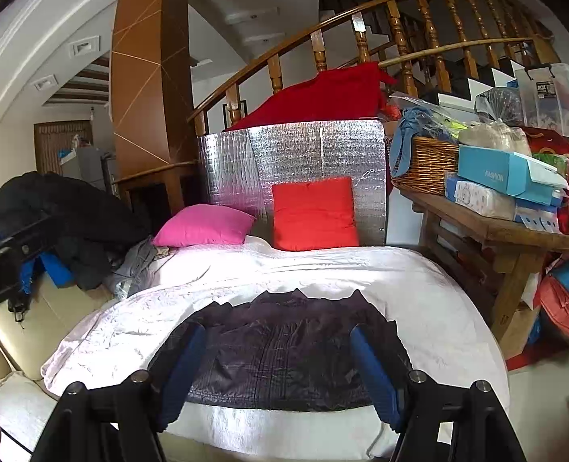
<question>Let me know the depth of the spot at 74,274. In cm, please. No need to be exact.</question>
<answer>61 cm.</answer>
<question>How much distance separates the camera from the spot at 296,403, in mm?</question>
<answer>337 mm.</answer>
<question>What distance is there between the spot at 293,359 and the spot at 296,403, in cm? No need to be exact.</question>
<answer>8 cm.</answer>
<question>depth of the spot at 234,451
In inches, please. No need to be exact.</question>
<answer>11 in.</answer>
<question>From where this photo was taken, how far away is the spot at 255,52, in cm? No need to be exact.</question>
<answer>374 cm.</answer>
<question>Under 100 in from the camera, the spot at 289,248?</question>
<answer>Yep.</answer>
